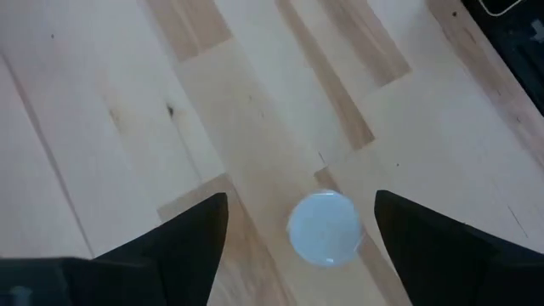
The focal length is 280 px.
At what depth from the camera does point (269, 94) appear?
0.173m

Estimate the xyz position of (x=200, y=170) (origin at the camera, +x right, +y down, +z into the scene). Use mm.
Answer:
(-45, 9, 166)

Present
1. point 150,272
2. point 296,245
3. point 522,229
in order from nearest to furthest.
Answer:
point 150,272 < point 296,245 < point 522,229

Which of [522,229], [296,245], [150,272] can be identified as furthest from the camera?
[522,229]

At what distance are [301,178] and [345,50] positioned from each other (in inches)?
3.47

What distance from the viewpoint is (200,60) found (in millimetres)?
176

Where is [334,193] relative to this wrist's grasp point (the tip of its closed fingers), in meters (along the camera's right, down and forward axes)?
(0.012, -0.005, -0.009)

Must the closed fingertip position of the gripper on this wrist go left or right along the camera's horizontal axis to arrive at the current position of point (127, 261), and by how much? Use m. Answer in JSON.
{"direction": "left", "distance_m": 0.041}

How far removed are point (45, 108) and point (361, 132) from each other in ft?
0.649

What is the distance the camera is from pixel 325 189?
0.539 feet

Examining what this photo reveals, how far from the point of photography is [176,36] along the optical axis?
17.8 centimetres

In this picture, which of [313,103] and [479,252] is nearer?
[479,252]

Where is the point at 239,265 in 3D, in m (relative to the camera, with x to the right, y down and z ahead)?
(-0.020, 0.063, 0.158)

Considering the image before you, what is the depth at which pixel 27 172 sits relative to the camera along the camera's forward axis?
16.5cm

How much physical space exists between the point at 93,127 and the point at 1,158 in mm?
57

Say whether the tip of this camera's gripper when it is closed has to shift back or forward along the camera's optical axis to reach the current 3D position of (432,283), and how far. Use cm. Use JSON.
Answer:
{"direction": "back", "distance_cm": 3.7}

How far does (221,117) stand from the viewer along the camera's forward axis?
170 millimetres

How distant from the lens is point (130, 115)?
0.559ft

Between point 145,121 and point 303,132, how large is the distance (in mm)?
98

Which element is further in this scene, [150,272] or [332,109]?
[332,109]

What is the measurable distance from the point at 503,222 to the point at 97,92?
0.261 meters

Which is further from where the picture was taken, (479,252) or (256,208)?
(256,208)

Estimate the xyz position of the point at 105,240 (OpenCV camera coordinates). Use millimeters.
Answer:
(-98, 49, 159)

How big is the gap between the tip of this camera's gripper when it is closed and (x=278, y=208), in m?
0.055

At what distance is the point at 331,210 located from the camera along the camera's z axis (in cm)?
9.9

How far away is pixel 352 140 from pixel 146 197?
12.9 centimetres

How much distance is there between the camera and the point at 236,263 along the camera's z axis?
158 mm
